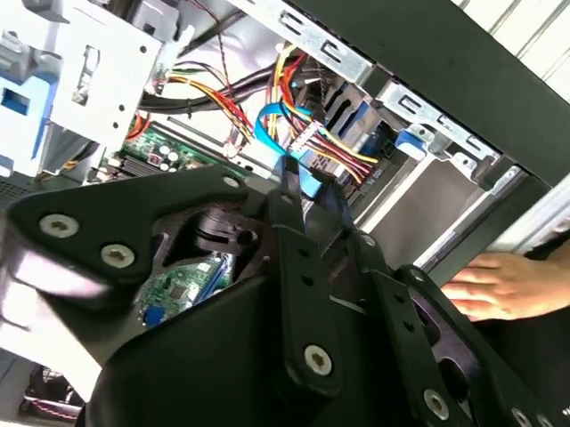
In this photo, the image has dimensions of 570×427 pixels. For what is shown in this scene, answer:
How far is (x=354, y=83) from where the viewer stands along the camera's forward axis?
0.165 meters

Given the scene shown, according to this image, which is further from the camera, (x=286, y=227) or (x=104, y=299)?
(x=286, y=227)

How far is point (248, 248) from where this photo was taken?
4.45 inches

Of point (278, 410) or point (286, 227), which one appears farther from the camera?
point (286, 227)

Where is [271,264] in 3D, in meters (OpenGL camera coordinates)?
(-0.003, -0.014, -0.092)

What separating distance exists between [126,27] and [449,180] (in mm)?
228

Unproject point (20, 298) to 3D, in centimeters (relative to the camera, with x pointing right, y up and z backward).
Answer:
(-5.1, -1.7, -6.7)

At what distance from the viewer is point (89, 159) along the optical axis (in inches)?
13.39

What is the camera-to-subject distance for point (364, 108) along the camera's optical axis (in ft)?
0.733

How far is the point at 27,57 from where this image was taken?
15.3 cm

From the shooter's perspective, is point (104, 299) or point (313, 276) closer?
point (104, 299)

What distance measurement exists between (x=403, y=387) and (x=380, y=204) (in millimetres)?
165

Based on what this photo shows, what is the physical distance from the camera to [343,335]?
0.083 meters

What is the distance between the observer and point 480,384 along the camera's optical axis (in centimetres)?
8.7

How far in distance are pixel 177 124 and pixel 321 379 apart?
0.312 metres

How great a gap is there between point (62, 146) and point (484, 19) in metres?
0.355

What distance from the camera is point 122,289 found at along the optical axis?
6.5cm
